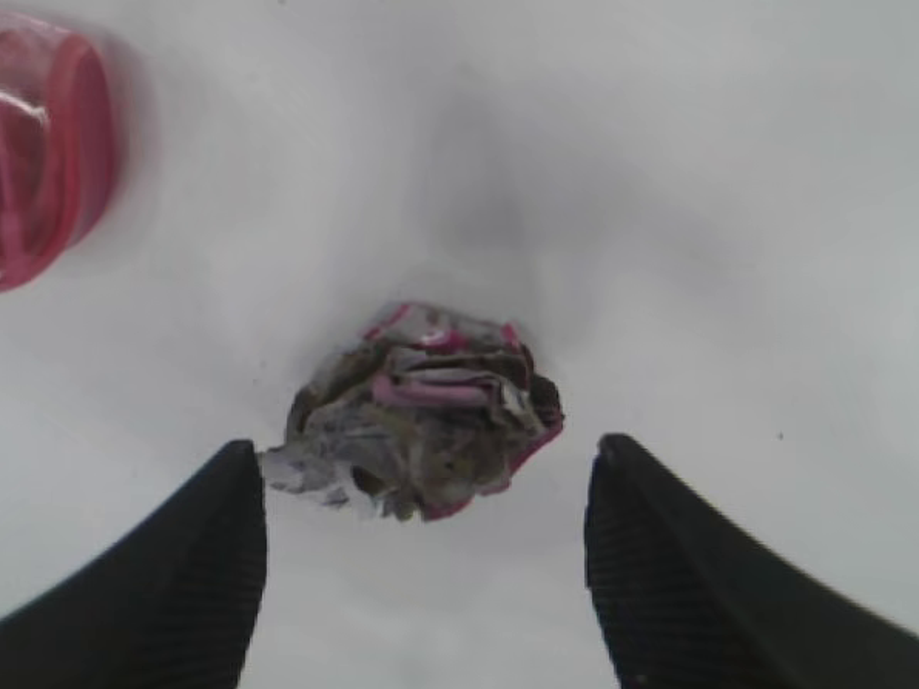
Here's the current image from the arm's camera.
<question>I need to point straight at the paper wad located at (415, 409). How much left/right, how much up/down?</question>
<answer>Just 0.001 m left and 0.006 m up.</answer>
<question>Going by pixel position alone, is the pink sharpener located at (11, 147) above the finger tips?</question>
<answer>Yes.</answer>
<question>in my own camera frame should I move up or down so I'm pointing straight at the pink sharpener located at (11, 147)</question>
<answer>Looks like up.</answer>
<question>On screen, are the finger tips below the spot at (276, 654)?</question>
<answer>No.</answer>
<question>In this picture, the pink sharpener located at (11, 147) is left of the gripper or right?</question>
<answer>For the pink sharpener located at (11, 147), it's left.</answer>
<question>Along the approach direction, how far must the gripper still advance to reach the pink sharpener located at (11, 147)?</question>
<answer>It's 0.008 m.</answer>
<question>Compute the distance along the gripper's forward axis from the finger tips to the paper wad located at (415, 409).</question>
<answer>About 0.005 m, forward only.</answer>
